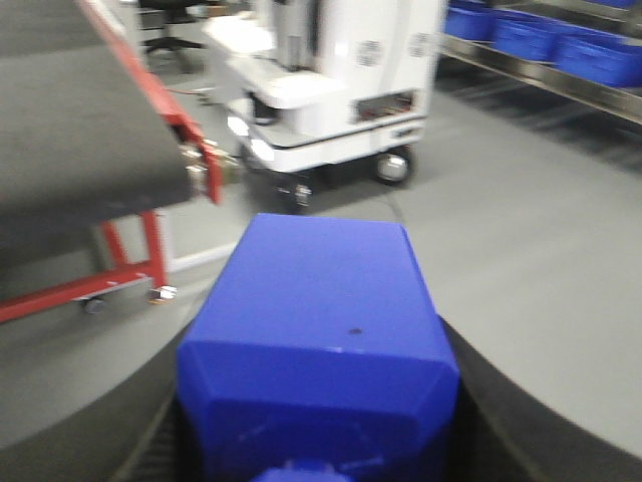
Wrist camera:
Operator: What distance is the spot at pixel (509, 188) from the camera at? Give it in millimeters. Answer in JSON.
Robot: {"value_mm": 2289}
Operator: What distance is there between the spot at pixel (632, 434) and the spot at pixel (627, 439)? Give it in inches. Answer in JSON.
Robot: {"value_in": 1.0}
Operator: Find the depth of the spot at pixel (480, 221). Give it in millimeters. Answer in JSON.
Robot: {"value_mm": 2058}
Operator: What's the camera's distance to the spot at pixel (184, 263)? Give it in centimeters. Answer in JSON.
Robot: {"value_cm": 162.1}
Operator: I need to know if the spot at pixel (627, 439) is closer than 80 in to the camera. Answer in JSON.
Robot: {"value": true}
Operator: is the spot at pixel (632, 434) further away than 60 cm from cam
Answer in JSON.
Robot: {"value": true}
